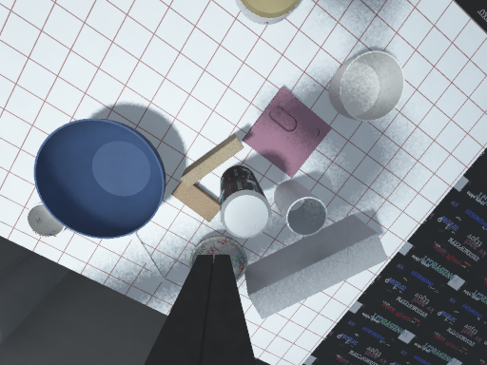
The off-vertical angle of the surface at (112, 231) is 7°.
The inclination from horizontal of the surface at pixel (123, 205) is 52°.
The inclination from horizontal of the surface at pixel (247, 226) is 0°.
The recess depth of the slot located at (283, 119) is 0.9 cm.
